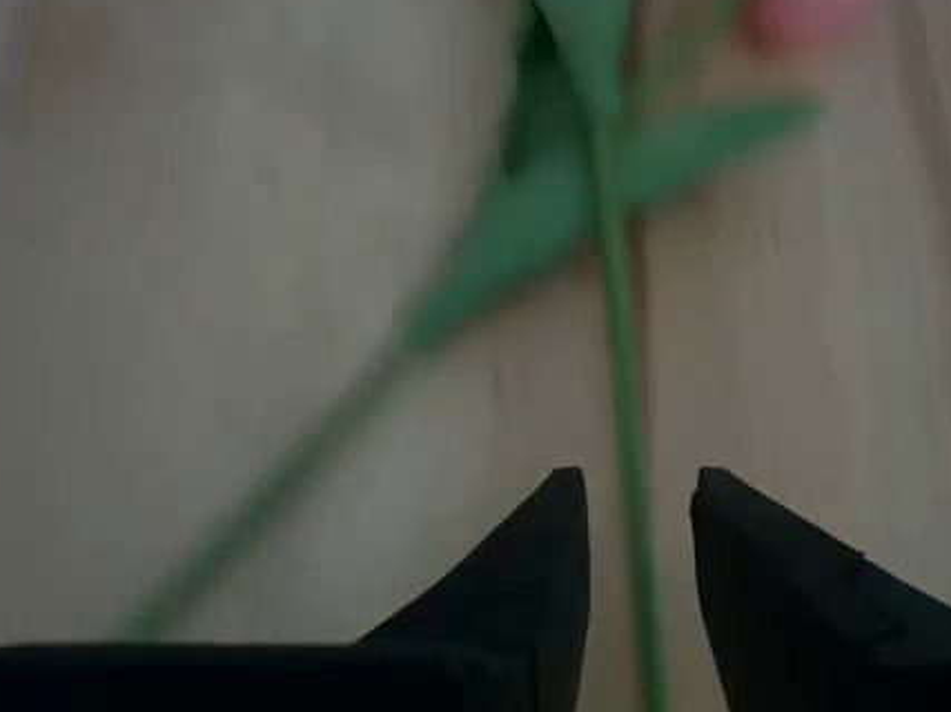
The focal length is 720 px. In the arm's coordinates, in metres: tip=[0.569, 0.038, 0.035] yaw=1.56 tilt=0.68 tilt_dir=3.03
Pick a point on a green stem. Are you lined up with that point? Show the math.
Green stem: pixel (602, 147)
Spot straight below the gripper: (616, 519)
Gap right in the image ≈ -0.004 m
Gap up in the image ≈ 0.073 m
Image right, in the arm's axes = (cos(yaw), sin(yaw)) = (cos(1.56), sin(1.56)) = (0.011, 1.000)
Image up, in the arm's axes = (-sin(yaw), cos(yaw)) = (-1.000, 0.011)
Move = gap right * image right + gap up * image up = -0.004 * (0.011, 1.000) + 0.073 * (-1.000, 0.011) = (-0.073, -0.003) m
Goal = tip + move = (0.569, 0.038) + (-0.073, -0.003) = (0.496, 0.035) m
Distance to move = sqrt((-0.073)^2 + (-0.003)^2) = 0.073 m
Lined up (within 0.02 m)? 0.073 >= 0.02, so no
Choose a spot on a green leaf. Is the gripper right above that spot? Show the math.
Green leaf: pixel (528, 234)
Spot straight below the gripper: (616, 519)
Gap right in the image ≈ -0.019 m
Gap up in the image ≈ 0.054 m
Image right, in the arm's axes = (cos(yaw), sin(yaw)) = (cos(1.56), sin(1.56)) = (0.011, 1.000)
Image up, in the arm's axes = (-sin(yaw), cos(yaw)) = (-1.000, 0.011)
Move = gap right * image right + gap up * image up = -0.019 * (0.011, 1.000) + 0.054 * (-1.000, 0.011) = (-0.054, -0.018) m
Goal = tip + move = (0.569, 0.038) + (-0.054, -0.018) = (0.515, 0.020) m
Distance to move = sqrt((-0.054)^2 + (-0.018)^2) = 0.057 m
Lined up (within 0.02 m)? 0.057 >= 0.02, so no
